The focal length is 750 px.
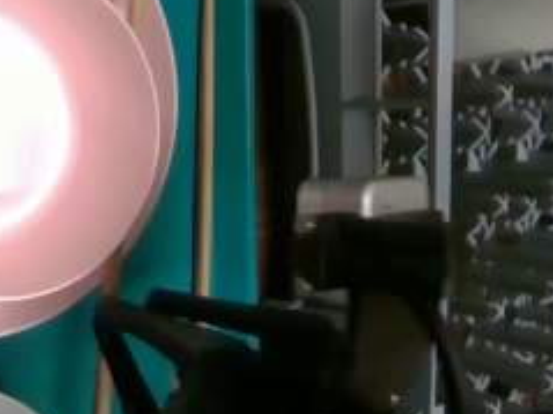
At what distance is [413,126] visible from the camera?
353 millimetres

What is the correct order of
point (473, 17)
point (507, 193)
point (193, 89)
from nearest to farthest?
point (193, 89) → point (473, 17) → point (507, 193)

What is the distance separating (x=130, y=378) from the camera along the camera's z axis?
0.281 meters

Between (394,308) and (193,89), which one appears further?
(193,89)

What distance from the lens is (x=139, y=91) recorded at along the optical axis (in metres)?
0.291

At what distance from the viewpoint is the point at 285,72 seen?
1.271 ft

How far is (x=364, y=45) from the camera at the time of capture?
1.186ft

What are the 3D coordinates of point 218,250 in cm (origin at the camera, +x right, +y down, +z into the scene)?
(-3.1, 2.3, 38.7)

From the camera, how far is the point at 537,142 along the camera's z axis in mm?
551

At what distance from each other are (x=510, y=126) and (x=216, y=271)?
232 millimetres

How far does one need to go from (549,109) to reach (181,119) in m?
0.302

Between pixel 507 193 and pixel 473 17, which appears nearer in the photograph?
pixel 473 17

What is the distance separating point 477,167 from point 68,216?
0.953 feet

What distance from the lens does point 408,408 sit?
1.183ft

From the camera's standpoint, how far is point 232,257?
38.8 centimetres

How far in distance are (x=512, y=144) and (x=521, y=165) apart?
1.9 centimetres

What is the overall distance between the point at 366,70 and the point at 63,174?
14.6 centimetres

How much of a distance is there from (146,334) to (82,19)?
0.121 meters

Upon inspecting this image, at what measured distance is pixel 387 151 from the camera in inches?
14.24

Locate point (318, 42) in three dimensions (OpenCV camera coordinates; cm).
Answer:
(1.7, -7.7, 37.3)

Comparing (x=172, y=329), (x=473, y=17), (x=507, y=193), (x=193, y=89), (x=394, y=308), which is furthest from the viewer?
(x=507, y=193)

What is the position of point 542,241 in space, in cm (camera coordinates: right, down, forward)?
(16.7, 2.4, 54.1)
